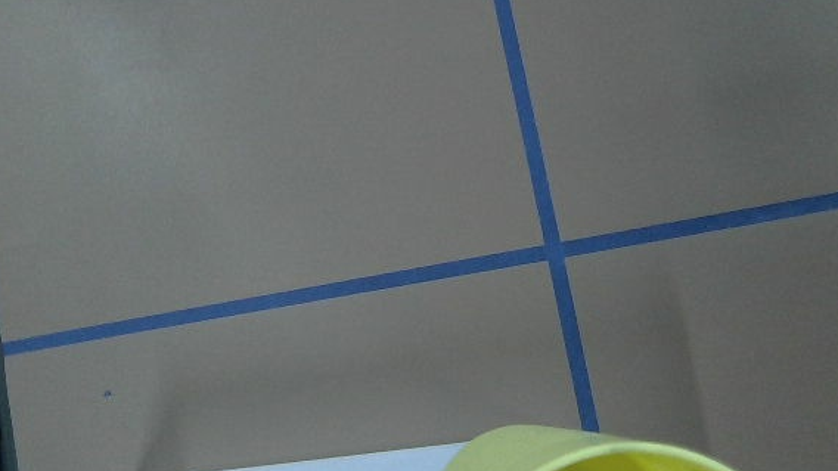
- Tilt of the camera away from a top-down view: 8 deg
